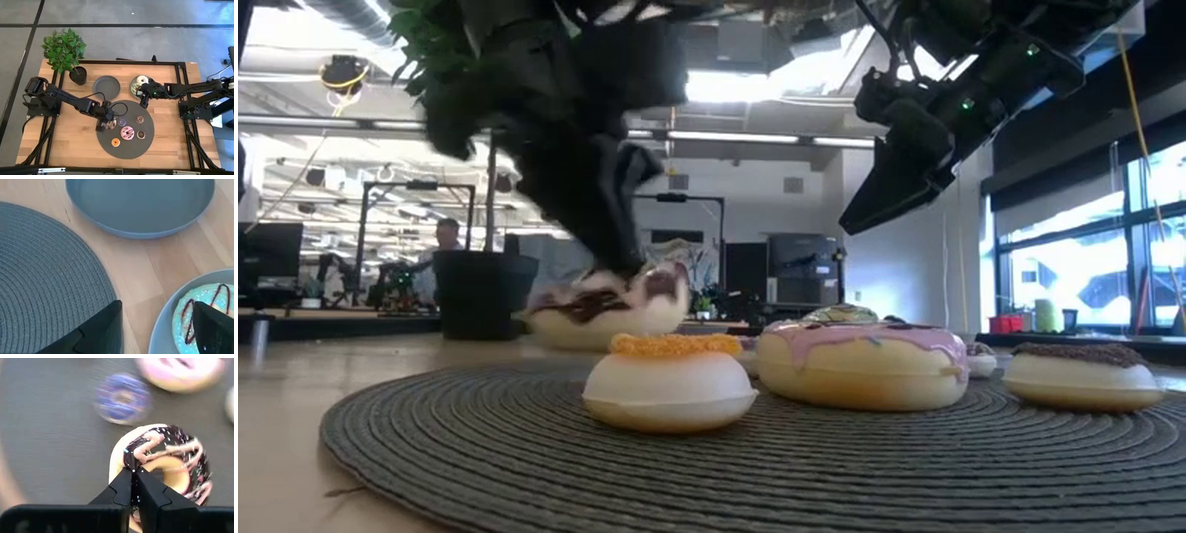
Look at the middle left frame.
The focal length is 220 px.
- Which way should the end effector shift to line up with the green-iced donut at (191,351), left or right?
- Right
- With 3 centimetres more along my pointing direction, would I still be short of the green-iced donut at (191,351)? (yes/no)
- Yes
